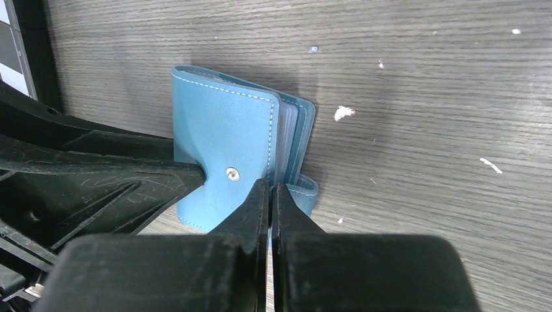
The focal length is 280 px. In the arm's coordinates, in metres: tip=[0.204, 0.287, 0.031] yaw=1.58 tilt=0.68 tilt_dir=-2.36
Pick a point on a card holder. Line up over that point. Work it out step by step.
Card holder: pixel (224, 107)
Spot straight below the gripper: (288, 174)
Gap right in the picture ≈ -0.025 m
Gap up in the picture ≈ 0.042 m
Picture right, in the arm's axes = (cos(yaw), sin(yaw)) = (cos(1.58), sin(1.58)) = (-0.009, 1.000)
Picture up, in the arm's axes = (-sin(yaw), cos(yaw)) = (-1.000, -0.009)
Move = gap right × picture right + gap up × picture up = -0.025 × (-0.009, 1.000) + 0.042 × (-1.000, -0.009) = (-0.042, -0.025) m
Goal = tip + move = (0.204, 0.287) + (-0.042, -0.025) = (0.162, 0.262) m
Distance to move = √((-0.042)² + (-0.025)²) = 0.049 m
Lined up to begin with (within 0.02 m)? 0.049 ≥ 0.02, so no
